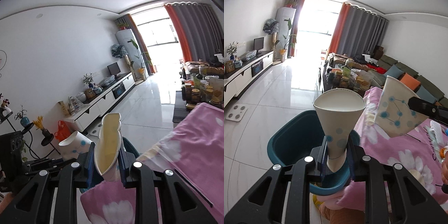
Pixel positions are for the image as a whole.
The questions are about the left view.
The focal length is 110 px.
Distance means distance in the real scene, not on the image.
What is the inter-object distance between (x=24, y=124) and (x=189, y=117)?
1483 mm

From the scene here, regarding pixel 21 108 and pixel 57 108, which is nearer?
pixel 21 108

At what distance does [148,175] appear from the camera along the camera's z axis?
0.060 m

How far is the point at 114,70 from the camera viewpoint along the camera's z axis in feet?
8.136

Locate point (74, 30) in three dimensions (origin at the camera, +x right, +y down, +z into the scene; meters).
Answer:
(-0.760, -1.751, 1.646)

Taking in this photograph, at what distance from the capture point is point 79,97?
1.741 m

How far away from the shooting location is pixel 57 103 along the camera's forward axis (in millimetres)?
1530

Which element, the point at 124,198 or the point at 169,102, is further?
the point at 169,102

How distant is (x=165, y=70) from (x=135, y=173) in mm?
3777

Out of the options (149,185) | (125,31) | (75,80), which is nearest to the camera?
(149,185)

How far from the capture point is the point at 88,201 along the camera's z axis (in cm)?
14.4

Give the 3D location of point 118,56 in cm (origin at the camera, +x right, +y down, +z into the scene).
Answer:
(19.5, -152.6, 265.5)

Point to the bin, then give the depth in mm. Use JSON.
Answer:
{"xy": [130, 148], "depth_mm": 299}

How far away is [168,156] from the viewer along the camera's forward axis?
17.5 cm

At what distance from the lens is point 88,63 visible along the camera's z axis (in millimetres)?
1985

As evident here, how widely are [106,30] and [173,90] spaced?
2390mm

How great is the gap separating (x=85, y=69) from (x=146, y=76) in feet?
6.108

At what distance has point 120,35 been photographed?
250.5 centimetres
